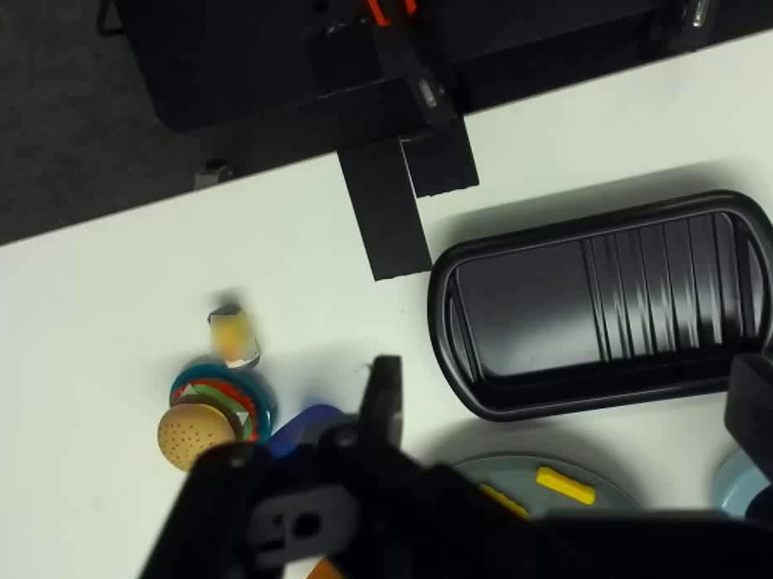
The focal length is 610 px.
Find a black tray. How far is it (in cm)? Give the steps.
Position in the image: (599, 310)
Edge pixels: (591, 217), (629, 403)
Size in the image = √((629 − 591)² + (403 − 217)²) = 190 px
Actual size ≈ 14.9 cm
Depth = focal length × actual size ÷ size in the image = 610 × 14.9 ÷ 190 = 47.8 cm
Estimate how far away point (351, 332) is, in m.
0.521
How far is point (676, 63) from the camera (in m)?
0.413
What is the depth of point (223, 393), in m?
0.522
